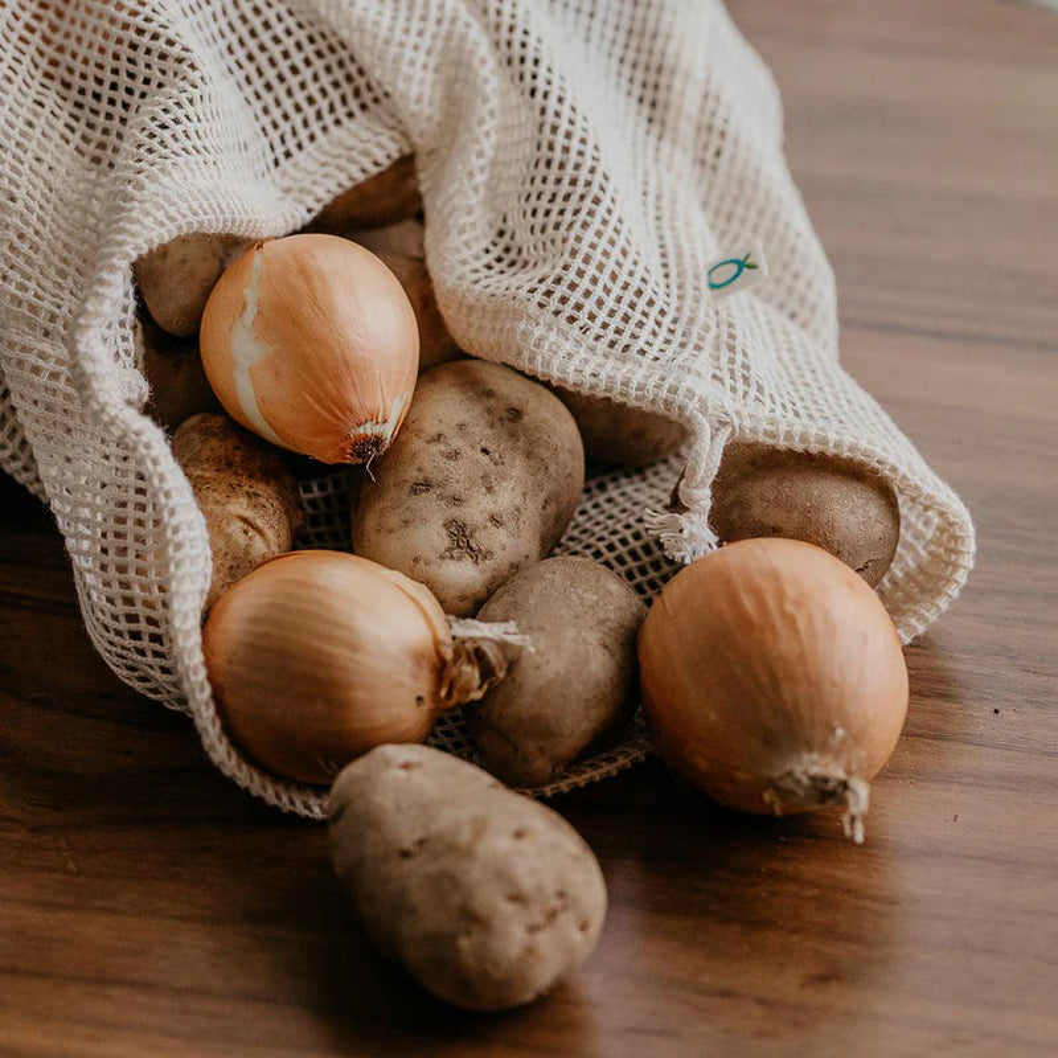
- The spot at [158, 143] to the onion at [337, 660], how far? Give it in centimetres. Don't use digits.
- Twenty centimetres
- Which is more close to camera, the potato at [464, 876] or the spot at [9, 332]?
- The potato at [464, 876]
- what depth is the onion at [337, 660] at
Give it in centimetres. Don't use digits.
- Fifty-eight centimetres
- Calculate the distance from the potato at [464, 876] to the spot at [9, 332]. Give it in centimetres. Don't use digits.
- Twenty-five centimetres
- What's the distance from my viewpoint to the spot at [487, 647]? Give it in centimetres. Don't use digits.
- Fifty-nine centimetres
